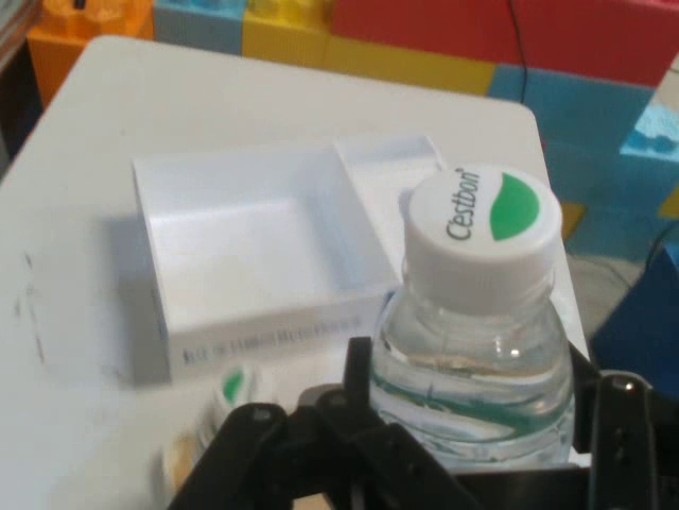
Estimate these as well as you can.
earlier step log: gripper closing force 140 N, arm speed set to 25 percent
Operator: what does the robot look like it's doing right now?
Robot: picking up or moving a bottle
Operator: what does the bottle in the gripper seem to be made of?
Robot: clear plastic
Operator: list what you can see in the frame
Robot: A gripped water bottle, another bottle partly hidden by the gripper, an open white box, a white table and big colourful toy bricks.
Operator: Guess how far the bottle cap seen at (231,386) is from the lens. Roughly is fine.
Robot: 330 mm
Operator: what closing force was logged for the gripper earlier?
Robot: The gripper closing force was logged as 140 N.
